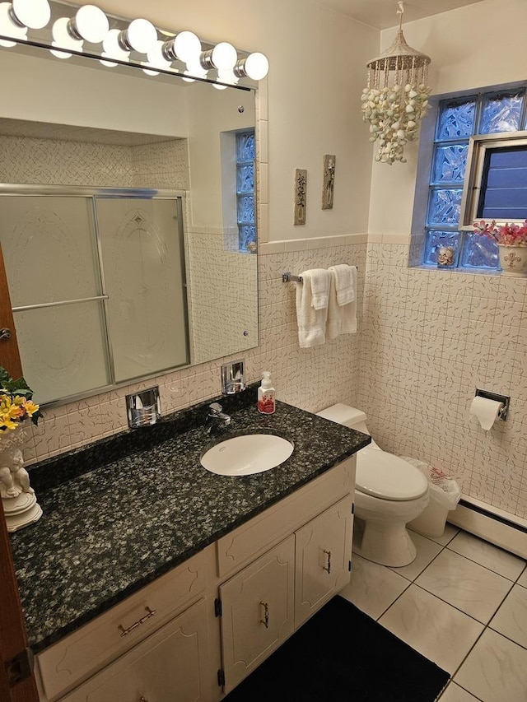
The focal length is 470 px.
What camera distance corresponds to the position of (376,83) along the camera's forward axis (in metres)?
2.06

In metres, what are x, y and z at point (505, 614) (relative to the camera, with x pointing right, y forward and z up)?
(0.98, 1.89, -1.07)

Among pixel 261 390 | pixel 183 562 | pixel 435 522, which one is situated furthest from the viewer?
pixel 435 522

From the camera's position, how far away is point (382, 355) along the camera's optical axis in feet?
8.26

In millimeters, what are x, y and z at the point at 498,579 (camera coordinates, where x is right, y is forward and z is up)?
(1040, 2062, -1013)

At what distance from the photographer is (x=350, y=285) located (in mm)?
2148

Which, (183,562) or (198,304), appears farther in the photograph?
(198,304)

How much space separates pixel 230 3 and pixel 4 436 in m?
1.54

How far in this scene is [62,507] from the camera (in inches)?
52.8

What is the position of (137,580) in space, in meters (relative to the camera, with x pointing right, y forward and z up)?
(-0.29, 1.07, -0.53)

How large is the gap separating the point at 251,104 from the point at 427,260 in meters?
1.19

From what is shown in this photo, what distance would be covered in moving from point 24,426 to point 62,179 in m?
0.72

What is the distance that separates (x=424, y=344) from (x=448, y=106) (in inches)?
44.1

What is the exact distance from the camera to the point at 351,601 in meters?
1.96

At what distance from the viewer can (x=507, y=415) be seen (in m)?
2.11

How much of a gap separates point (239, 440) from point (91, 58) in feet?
4.31

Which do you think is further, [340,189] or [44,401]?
[340,189]

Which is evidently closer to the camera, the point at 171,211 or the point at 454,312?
the point at 171,211

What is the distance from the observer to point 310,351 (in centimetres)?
226

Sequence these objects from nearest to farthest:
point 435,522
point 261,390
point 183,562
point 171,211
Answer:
1. point 183,562
2. point 171,211
3. point 261,390
4. point 435,522

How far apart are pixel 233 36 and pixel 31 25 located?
27.6 inches

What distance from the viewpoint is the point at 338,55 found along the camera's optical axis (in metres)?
2.00

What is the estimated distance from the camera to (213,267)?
1.78 m
